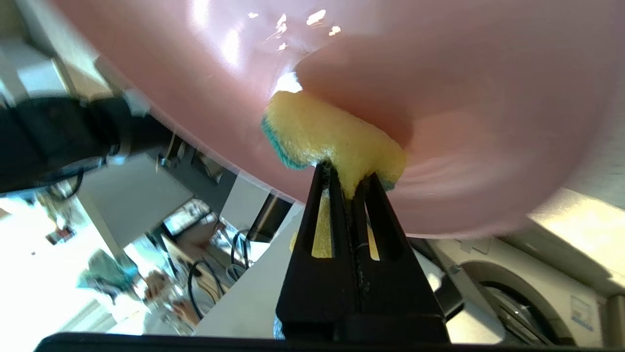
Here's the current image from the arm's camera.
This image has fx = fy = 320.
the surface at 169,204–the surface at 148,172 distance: 21.2 centimeters
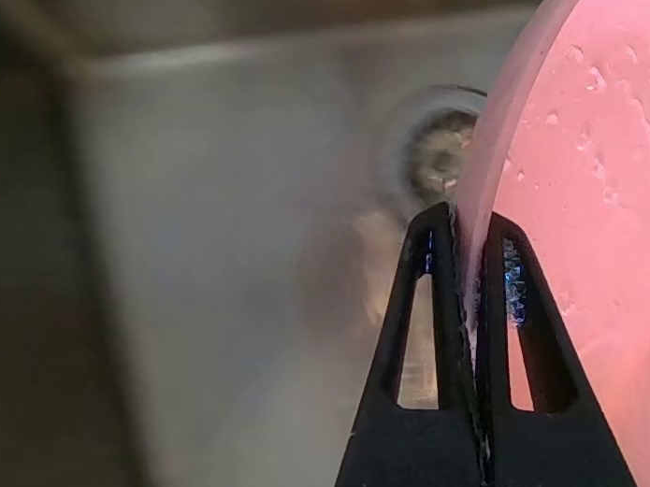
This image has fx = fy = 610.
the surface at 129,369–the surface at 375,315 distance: 15.3 centimeters
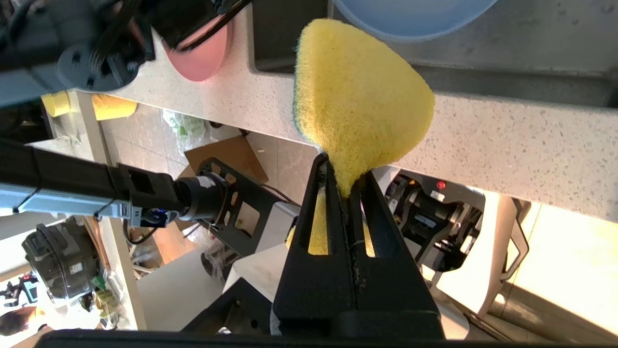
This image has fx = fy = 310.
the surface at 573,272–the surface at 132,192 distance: 133.7 centimeters
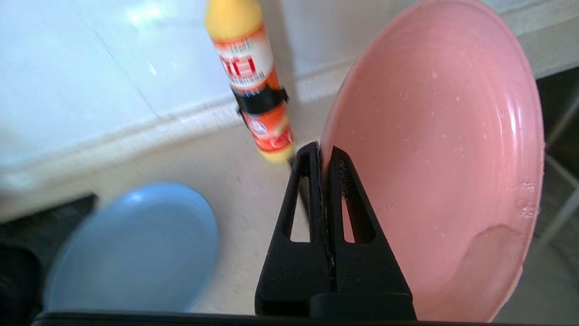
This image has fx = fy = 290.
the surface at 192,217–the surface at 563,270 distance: 55.8 centimeters
